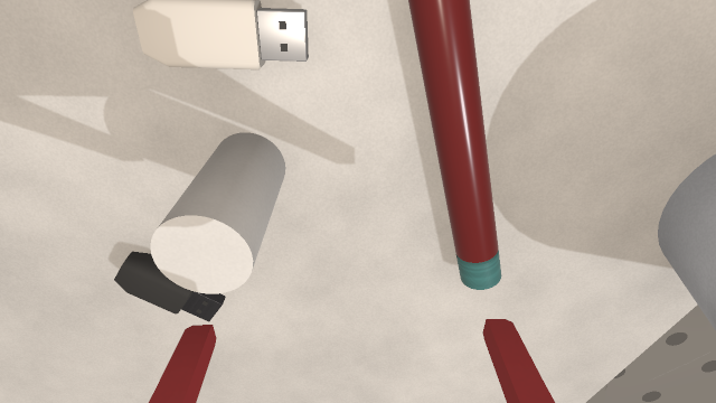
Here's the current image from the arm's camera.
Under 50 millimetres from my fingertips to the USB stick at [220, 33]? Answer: No
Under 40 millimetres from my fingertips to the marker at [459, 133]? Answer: No
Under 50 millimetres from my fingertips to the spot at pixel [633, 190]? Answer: No
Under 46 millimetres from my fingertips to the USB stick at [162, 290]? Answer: No
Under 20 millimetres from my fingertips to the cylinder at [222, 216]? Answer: No
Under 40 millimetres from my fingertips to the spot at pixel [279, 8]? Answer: No
